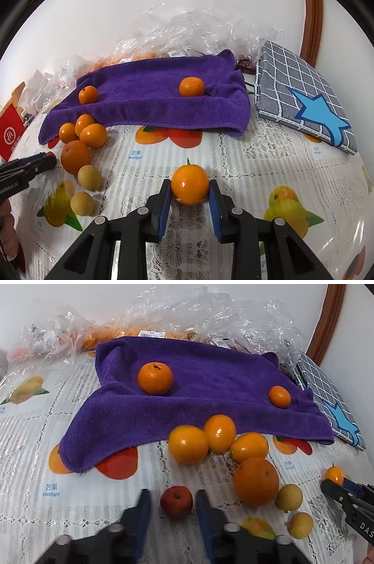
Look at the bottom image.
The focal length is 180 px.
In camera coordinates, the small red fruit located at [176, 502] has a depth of 11.1 cm.
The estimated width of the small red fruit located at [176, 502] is 2.2 cm.
